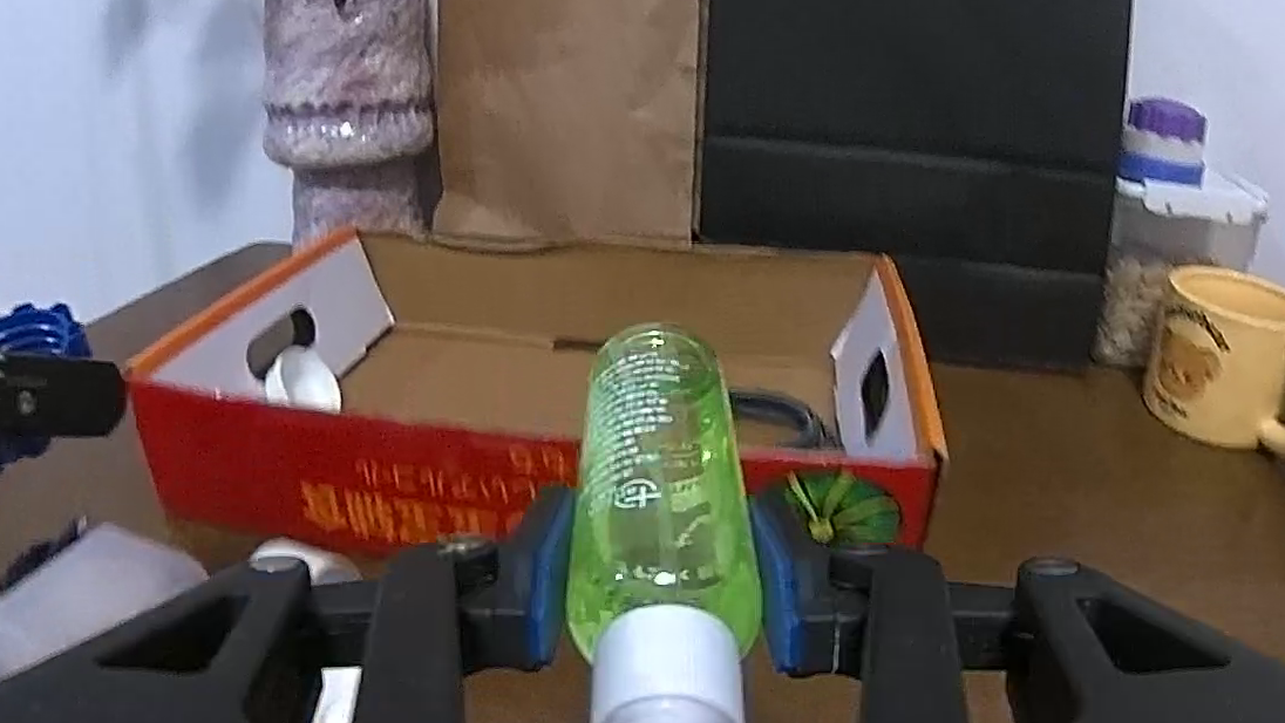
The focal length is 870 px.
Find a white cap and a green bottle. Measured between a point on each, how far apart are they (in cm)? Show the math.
White cap: pixel (664, 684), depth ~ 9.6 cm
Green bottle: pixel (664, 526), depth ~ 12.1 cm
Gap across the image ~ 1.3 cm
Depth gap = 12.1 - 9.6 = 2.5 cm
Total distance = sqrt(gap across the image**2 + depth gap**2) = sqrt(1.3**2 + 2.5**2) = 2.8 cm
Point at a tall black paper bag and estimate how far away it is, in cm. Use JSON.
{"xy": [918, 2], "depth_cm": 46.8}
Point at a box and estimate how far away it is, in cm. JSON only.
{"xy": [462, 352], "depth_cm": 52.4}
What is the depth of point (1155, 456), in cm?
41.0
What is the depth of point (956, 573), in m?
0.33
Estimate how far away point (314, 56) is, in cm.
55.9
